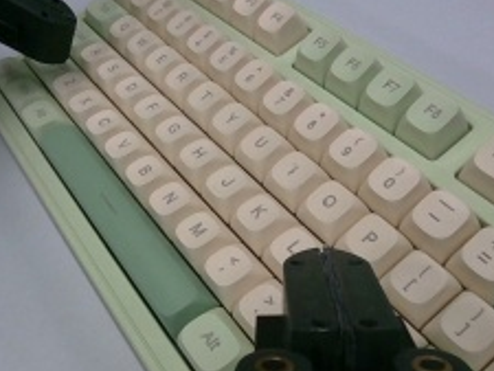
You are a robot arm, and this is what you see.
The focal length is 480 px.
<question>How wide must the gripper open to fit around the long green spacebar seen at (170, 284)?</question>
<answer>That'd be about 1.8 cm.</answer>
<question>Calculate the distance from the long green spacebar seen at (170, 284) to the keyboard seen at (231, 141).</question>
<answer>~6.1 cm</answer>
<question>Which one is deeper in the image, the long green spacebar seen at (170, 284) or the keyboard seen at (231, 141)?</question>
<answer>the keyboard</answer>
